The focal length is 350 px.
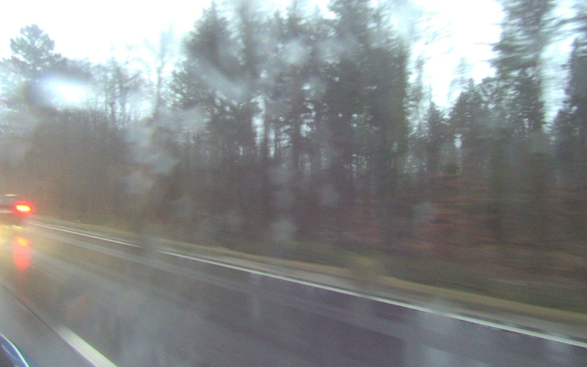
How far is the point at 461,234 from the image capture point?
51.2 feet

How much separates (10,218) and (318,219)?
39.2 feet

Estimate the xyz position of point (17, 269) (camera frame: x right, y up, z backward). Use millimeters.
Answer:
(-10315, -3126, -13618)

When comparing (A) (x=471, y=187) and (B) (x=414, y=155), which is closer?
(B) (x=414, y=155)

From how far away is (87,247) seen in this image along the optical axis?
10595mm

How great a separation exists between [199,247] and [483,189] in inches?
521

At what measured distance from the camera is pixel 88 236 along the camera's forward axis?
45.7 feet

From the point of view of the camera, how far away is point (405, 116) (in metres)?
26.8

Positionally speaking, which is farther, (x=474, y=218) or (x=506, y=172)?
(x=506, y=172)

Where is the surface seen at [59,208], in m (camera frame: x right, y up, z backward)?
(-24.83, -2.53, -38.59)

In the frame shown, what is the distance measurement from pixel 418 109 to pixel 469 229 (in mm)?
6598

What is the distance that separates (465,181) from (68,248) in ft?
52.6

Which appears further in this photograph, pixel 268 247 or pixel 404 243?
pixel 404 243

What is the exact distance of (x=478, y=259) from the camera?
19376 millimetres

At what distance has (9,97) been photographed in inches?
2357

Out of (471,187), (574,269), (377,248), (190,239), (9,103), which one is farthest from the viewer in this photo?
(9,103)

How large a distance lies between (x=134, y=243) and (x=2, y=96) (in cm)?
6524

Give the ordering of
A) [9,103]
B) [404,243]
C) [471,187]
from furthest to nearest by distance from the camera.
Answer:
1. [9,103]
2. [404,243]
3. [471,187]

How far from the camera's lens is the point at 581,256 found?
18.8 metres

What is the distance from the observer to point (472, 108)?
15.8 m

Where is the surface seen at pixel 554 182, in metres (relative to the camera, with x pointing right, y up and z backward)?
(10.35, 0.05, -13.69)

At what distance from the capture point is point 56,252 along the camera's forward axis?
29.9 feet

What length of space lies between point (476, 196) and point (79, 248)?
16532 millimetres
